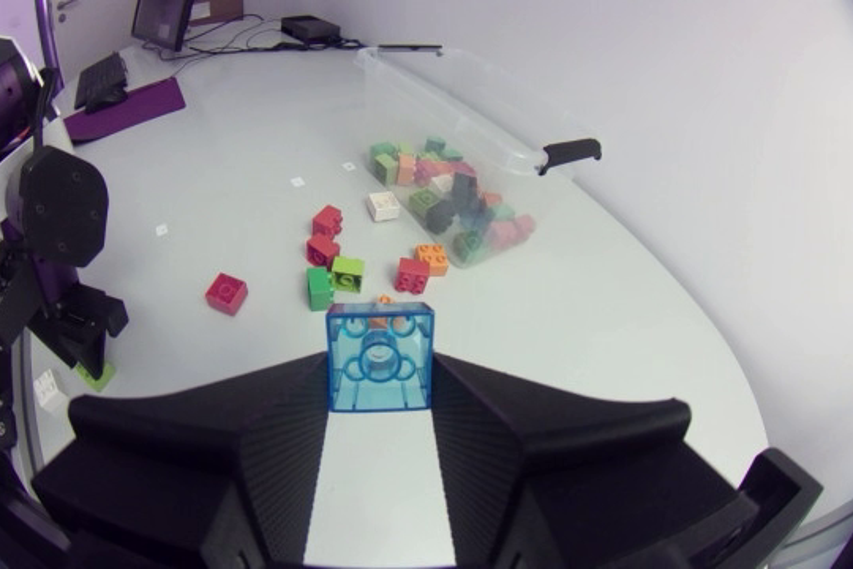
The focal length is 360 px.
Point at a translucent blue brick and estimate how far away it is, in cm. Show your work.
Pixel: (386, 356)
Edges: (379, 303), (382, 411)
Size in pixels = sqrt((382 - 379)^2 + (411 - 303)^2) = 108 px
Physical size ≈ 3.2 cm
Depth = focal length * physical size / size in pixels = 360 * 3.2 / 108 = 10.7 cm
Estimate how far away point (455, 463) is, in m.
0.072
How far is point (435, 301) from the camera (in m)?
0.383
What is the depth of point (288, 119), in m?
0.601
